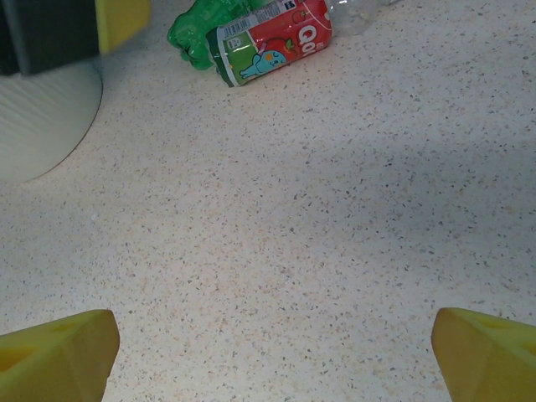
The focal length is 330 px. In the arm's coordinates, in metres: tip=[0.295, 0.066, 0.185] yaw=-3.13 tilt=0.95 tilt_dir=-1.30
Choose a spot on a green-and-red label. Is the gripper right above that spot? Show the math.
Green-and-red label: pixel (286, 31)
Going straight down, the gripper lands at: (354, 346)
Offset right in the picture ≈ -0.027 m
Offset up in the picture ≈ 0.284 m
Picture right, in the arm's axes = (cos(yaw), sin(yaw)) = (cos(-3.13), sin(-3.13)) = (-1.000, -0.012)
Picture up, in the arm's axes = (-sin(yaw), cos(yaw)) = (0.012, -1.000)
Move = offset right * picture right + offset up * picture up = -0.027 * (-1.000, -0.012) + 0.284 * (0.012, -1.000) = (0.030, -0.284) m
New position = tip + move = (0.295, 0.066) + (0.030, -0.284) = (0.325, -0.218) m
Distance to move = sqrt(0.030^2 + (-0.284)^2) = 0.286 m
Lined up (within 0.02 m)? 0.286 >= 0.02, so no
